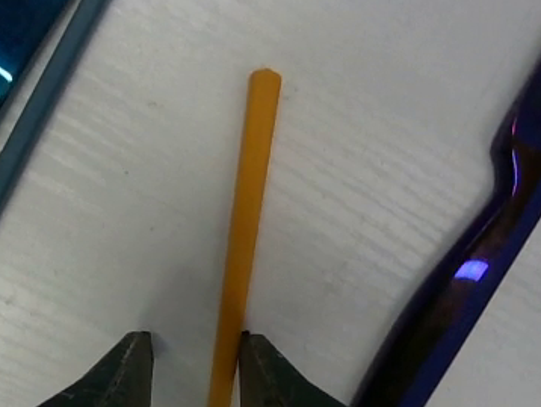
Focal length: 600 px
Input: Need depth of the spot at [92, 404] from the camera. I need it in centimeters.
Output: ~8.9 cm
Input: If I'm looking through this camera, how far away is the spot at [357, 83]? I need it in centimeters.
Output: ~14.1 cm
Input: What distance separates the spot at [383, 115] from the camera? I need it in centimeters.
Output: ~14.3 cm
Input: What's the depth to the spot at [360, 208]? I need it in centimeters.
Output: ~14.7 cm
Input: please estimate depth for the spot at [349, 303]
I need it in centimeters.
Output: ~15.1 cm
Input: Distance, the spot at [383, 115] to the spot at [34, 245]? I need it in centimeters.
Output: ~8.7 cm
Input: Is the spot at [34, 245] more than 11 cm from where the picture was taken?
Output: yes
